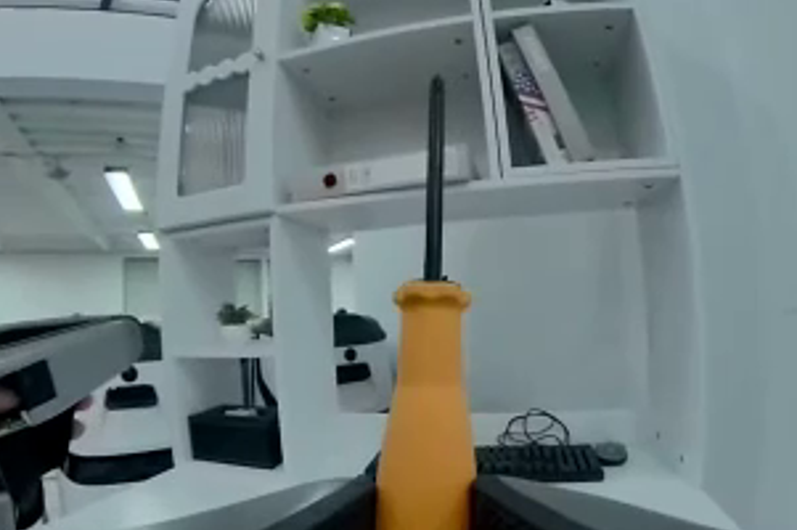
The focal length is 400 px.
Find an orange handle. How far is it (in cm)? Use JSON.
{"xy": [424, 480], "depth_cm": 9.9}
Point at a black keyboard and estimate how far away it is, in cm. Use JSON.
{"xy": [496, 462], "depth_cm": 72.2}
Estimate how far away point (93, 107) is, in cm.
240.2
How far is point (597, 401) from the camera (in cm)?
99.7
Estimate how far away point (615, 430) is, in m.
0.783
